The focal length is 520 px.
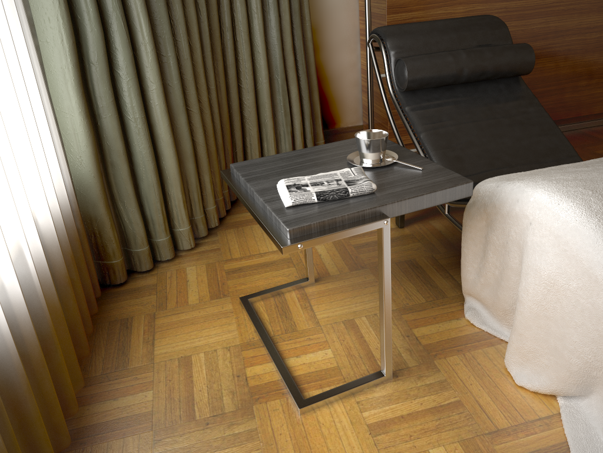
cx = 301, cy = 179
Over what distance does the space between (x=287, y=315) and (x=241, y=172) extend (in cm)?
53

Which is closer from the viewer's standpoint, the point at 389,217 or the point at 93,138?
the point at 389,217

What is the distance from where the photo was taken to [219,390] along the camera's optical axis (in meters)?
1.44

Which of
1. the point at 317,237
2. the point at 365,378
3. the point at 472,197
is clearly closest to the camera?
the point at 317,237

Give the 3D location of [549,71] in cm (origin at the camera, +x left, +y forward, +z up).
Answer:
(-143, 300, 63)

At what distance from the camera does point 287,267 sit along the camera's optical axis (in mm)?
1996

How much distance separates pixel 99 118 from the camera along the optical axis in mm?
1795

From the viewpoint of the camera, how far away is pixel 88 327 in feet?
5.38

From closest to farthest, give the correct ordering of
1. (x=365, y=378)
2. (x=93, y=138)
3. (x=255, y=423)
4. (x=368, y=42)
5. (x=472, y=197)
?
(x=255, y=423), (x=365, y=378), (x=472, y=197), (x=93, y=138), (x=368, y=42)

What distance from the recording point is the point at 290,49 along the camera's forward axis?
2.66 metres

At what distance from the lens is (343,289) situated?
6.02 feet

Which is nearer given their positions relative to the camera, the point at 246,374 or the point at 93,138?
the point at 246,374

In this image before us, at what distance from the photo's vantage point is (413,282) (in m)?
1.84

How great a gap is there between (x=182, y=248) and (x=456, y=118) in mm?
1215

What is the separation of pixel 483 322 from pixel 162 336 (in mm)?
1009

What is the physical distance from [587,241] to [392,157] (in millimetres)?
543

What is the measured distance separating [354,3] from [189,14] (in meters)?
1.29

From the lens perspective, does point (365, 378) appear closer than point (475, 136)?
Yes

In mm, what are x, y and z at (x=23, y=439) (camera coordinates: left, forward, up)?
(581, 1085, -542)

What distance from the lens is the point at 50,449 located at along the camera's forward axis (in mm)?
1132

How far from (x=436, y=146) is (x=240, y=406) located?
111cm

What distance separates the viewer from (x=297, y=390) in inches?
54.7

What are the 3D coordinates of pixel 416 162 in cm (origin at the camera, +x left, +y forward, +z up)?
(-33, 149, 5)
